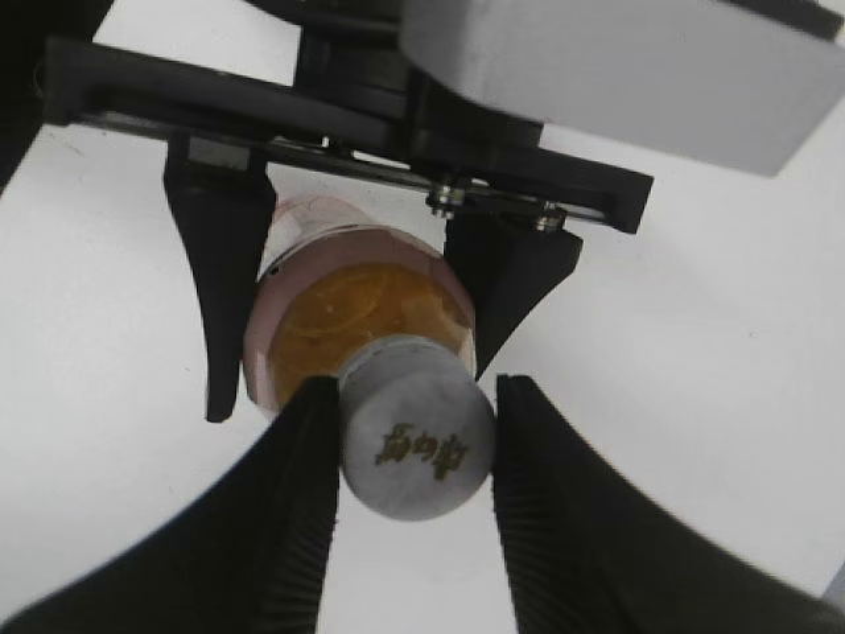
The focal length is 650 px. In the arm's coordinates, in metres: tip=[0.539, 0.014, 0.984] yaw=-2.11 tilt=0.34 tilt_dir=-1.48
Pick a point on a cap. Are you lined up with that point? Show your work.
Cap: at (419, 448)
Going straight down, the gripper lands at: (419, 428)
Error right in the image ≈ -0.003 m
Error up in the image ≈ 0.002 m
Image right, in the arm's axes = (cos(yaw), sin(yaw)) = (cos(-2.11), sin(-2.11)) = (-0.513, -0.858)
Image up, in the arm's axes = (-sin(yaw), cos(yaw)) = (0.858, -0.513)
Move = error right * image right + error up * image up = -0.003 * (-0.513, -0.858) + 0.002 * (0.858, -0.513) = (0.003, 0.002) m
Target = tip + move = (0.539, 0.014) + (0.003, 0.002) = (0.542, 0.016) m
Length of the move = sqrt(0.003^2 + 0.002^2) = 0.004 m
Lined up (within 0.02 m)? 0.004 < 0.02, so yes
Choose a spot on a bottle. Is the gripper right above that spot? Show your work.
Bottle: at (346, 316)
Going straight down, the gripper lands at: (419, 428)
Error right in the image ≈ -0.007 m
Error up in the image ≈ 0.014 m
Image right, in the arm's axes = (cos(yaw), sin(yaw)) = (cos(-2.11), sin(-2.11)) = (-0.513, -0.858)
Image up, in the arm's axes = (-sin(yaw), cos(yaw)) = (0.858, -0.513)
Move = error right * image right + error up * image up = -0.007 * (-0.513, -0.858) + 0.014 * (0.858, -0.513) = (0.016, -0.001) m
Target = tip + move = (0.539, 0.014) + (0.016, -0.001) = (0.555, 0.013) m
Length of the move = sqrt(0.016^2 + (-0.001)^2) = 0.016 m
Lined up (within 0.02 m)? 0.016 < 0.02, so yes
